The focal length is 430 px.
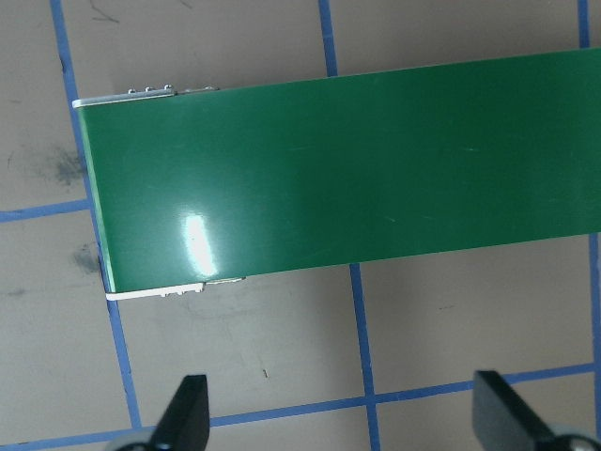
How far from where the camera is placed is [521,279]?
0.44m

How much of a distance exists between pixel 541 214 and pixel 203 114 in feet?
0.95

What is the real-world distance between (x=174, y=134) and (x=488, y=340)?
362mm

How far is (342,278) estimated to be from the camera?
16.97 inches

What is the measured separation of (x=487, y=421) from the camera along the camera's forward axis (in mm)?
133

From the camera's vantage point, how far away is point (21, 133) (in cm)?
40.5

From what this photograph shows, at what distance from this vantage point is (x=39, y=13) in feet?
1.29

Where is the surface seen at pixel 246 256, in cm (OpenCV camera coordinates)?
(-4.9, 2.7, 35.8)

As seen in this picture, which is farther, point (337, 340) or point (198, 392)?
point (337, 340)

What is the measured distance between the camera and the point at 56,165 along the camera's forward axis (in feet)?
1.34

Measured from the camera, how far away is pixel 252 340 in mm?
436

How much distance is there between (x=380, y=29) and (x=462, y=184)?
16.7 centimetres

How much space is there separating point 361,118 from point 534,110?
143 mm

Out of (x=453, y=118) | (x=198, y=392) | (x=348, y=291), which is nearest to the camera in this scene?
(x=198, y=392)

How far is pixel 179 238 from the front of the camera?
0.35 meters

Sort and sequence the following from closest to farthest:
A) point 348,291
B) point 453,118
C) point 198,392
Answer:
point 198,392, point 453,118, point 348,291

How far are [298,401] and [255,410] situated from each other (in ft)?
0.14

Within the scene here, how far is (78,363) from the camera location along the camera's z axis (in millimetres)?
433

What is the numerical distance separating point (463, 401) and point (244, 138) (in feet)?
1.14

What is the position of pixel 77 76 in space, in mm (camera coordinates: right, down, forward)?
(-212, -136, 401)

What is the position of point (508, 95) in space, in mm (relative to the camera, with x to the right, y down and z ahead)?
(164, -103, 351)

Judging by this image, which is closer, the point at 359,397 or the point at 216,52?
the point at 216,52
